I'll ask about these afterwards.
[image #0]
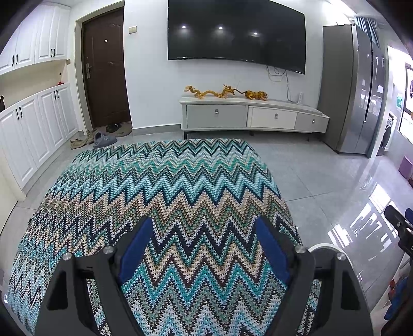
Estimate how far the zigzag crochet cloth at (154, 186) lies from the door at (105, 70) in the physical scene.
Approximately 95.9in.
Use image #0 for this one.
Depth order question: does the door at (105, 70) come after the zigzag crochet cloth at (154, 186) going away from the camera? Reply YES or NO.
YES
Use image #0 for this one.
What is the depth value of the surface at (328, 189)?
It's roughly 38.6in from the lens.
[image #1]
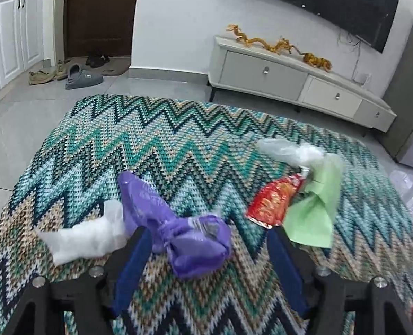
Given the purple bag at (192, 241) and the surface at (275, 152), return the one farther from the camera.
The farther one is the surface at (275, 152).
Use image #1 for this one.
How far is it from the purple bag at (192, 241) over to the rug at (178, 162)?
4.9in or so.
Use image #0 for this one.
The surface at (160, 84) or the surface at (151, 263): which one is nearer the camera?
Looks like the surface at (151, 263).
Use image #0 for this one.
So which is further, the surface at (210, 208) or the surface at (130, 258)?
That's the surface at (210, 208).
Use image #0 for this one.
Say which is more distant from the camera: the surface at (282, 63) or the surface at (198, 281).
The surface at (282, 63) is further.
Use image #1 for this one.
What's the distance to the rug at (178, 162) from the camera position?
Estimated at 9.4in.
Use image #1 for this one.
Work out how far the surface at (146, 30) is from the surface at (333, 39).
My estimate is 57.9in.
